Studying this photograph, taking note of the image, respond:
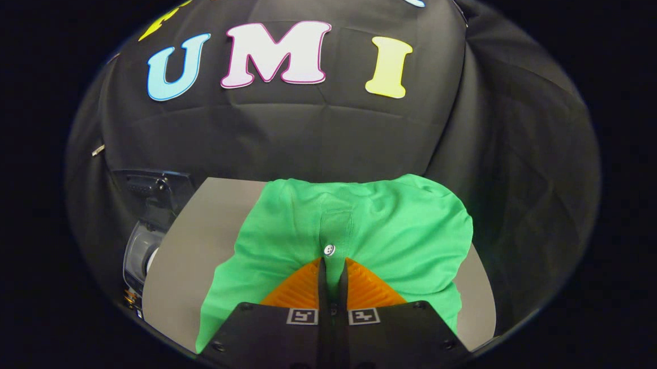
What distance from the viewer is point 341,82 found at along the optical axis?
1.726ft

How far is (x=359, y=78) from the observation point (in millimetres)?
521

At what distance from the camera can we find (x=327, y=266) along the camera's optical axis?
129mm

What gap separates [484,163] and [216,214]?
0.766m

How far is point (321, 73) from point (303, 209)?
1.791 ft

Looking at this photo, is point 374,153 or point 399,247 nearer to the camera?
point 399,247

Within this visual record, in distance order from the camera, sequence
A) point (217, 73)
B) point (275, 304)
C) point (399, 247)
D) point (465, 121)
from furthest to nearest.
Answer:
point (465, 121) > point (217, 73) > point (399, 247) > point (275, 304)

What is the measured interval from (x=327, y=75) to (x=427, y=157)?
1.749 feet

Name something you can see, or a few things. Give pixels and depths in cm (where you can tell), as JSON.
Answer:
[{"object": "white button", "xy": [329, 250], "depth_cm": 14.6}, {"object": "dark washing machine", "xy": [144, 239]}, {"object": "grey flat tabletop", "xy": [207, 239], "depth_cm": 17.1}]

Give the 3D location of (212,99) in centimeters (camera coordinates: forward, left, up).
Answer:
(48.3, 40.5, 33.5)

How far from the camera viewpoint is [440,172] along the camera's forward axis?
65.5 cm

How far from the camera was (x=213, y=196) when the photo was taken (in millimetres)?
222

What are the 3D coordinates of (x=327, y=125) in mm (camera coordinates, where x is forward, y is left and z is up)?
(620, 3, 236)

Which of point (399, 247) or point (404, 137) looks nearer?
point (399, 247)

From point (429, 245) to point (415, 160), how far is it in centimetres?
64.0

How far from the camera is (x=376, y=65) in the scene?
48.8 centimetres

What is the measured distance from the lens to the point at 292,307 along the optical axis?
0.245 feet

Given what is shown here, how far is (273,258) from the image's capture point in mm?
139
